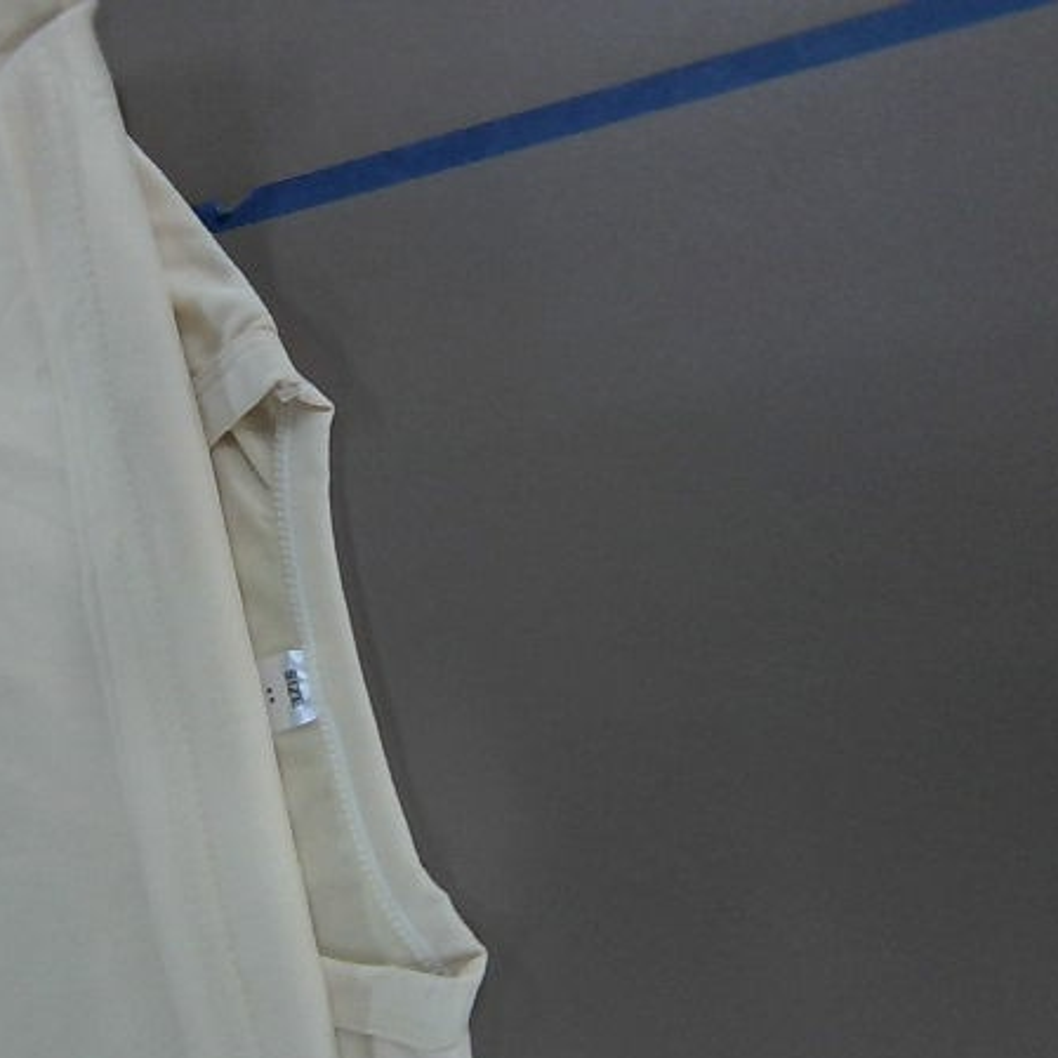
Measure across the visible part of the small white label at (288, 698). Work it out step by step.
Physical size ≈ 2.0 cm
Opposite edges: (280, 654), (294, 726)
Size in pixels = √((294 - 280)² + (726 - 654)²) = 73 px
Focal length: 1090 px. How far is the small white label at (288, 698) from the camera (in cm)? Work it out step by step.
Distance from the camera = focal length × physical size / size in pixels = 1090 × 2.0 / 73 = 29.9 cm
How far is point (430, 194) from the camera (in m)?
0.294
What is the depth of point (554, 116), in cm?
28.8
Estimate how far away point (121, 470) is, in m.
0.303
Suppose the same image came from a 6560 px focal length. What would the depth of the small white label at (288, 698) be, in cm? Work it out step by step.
Distance from the camera = focal length × physical size / size in pixels = 6560 × 2.0 / 73 = 179.7 cm
